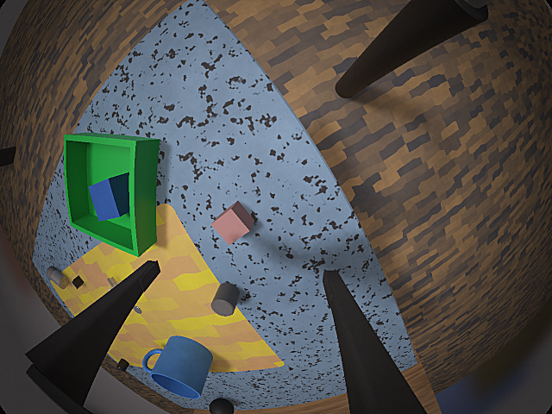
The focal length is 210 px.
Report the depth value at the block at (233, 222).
7.5 in.

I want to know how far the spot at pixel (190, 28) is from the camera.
6.1 in.

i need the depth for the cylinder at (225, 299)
8.5 in.

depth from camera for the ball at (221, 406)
13.6 in.

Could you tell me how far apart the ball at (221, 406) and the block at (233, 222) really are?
20.3 in.

